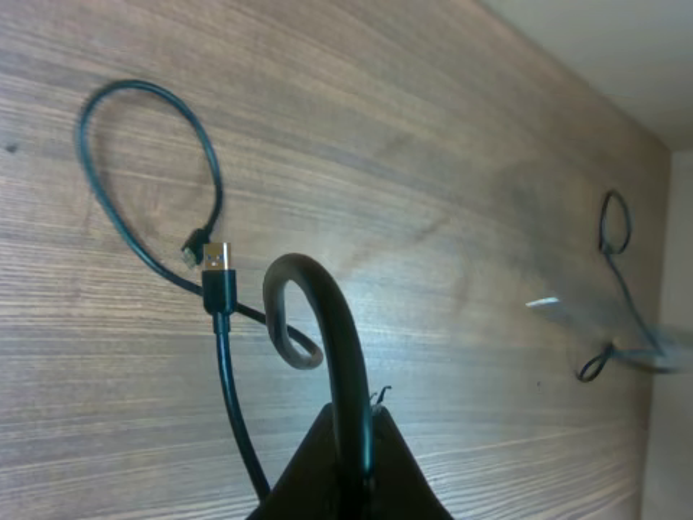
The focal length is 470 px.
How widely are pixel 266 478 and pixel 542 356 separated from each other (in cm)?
40.9

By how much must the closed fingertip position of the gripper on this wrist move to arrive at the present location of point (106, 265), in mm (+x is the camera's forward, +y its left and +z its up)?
(212, 158, 31)

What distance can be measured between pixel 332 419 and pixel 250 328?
30.0cm

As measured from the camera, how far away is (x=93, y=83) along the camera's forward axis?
0.30 m

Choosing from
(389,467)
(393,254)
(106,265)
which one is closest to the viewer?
(389,467)

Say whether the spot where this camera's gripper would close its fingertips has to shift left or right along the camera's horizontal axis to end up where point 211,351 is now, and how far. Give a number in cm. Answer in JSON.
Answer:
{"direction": "left", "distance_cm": 10.2}

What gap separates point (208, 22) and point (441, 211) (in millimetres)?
280

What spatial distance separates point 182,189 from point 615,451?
2.618 ft

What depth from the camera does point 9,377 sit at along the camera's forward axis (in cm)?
27.8

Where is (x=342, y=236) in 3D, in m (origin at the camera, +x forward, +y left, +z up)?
(0.420, 0.003, 0.021)

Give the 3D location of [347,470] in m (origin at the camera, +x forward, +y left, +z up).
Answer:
(0.069, 0.000, -0.031)

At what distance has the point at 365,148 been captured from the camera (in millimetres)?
432

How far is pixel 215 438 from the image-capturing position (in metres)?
0.35

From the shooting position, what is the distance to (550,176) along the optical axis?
620 mm

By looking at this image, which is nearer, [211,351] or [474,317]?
[211,351]

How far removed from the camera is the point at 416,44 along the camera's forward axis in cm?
46.8

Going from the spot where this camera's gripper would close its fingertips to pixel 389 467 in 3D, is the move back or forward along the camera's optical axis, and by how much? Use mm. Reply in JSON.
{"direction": "back", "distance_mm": 29}

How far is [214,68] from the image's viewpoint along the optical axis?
0.35 m

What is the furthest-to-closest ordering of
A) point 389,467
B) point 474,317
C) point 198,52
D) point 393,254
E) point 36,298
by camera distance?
point 474,317
point 393,254
point 198,52
point 36,298
point 389,467

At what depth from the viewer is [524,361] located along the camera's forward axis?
59.6cm

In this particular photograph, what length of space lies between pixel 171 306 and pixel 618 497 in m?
0.82

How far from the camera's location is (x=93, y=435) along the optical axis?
305 millimetres

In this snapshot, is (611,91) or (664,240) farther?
(664,240)

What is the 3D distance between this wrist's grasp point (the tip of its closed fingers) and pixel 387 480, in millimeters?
33

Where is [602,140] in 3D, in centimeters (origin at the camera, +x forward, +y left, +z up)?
(70.7, -39.5, 18.4)

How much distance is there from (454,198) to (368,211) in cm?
12.1

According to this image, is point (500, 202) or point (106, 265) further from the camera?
point (500, 202)
